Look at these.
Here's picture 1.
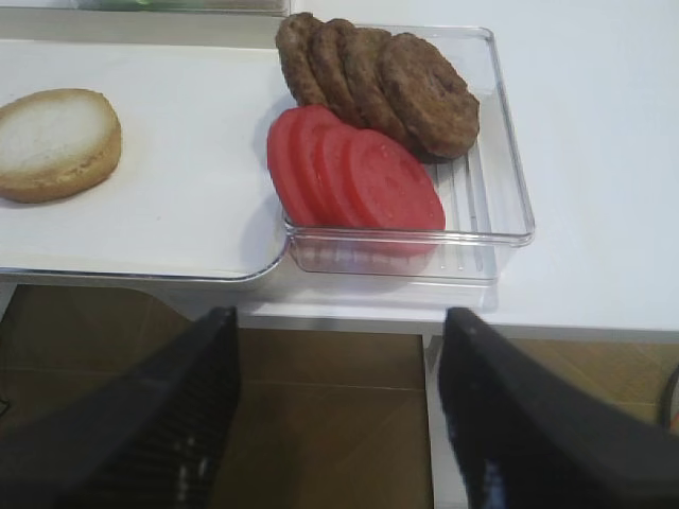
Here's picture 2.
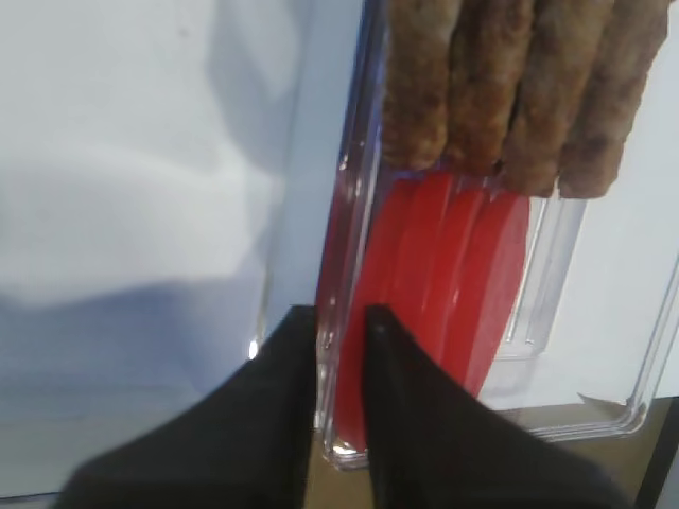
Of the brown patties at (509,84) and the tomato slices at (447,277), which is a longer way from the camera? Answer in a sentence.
The tomato slices sit farther back.
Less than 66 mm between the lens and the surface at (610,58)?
No.
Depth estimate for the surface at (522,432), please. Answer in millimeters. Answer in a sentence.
The surface at (522,432) sits about 67 mm away.
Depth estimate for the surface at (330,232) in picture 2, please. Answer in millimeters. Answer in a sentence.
The depth is 174 mm.
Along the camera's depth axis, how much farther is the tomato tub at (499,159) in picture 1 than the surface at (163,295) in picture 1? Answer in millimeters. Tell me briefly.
71 mm farther.
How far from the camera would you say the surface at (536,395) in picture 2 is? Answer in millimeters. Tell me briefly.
251 mm.
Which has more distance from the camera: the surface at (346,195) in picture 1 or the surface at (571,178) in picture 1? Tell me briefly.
The surface at (571,178) in picture 1, I'd say.
